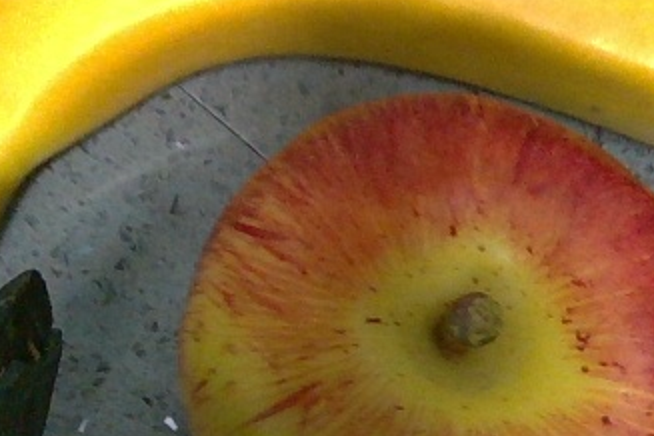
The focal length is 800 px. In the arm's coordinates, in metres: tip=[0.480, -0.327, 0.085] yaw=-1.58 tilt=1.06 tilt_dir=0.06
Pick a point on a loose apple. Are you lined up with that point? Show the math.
Loose apple: pixel (459, 345)
Going straight down, the gripper lands at: (367, 281)
Error right in the picture: about 0.010 m
Error up in the picture: about -0.010 m
Picture right, in the arm's axes = (cos(yaw), sin(yaw)) = (cos(-1.58), sin(-1.58)) = (-0.009, -1.000)
Picture up, in the arm's axes = (-sin(yaw), cos(yaw)) = (1.000, -0.009)
Move = error right * picture right + error up * picture up = 0.010 * (-0.009, -1.000) + (-0.010) * (1.000, -0.009) = (-0.010, -0.010) m
Target = tip + move = (0.480, -0.327) + (-0.010, -0.010) = (0.470, -0.337) m
Distance to move = sqrt((-0.010)^2 + (-0.010)^2) = 0.014 m
Lined up (within 0.02 m)? 0.014 < 0.02, so yes
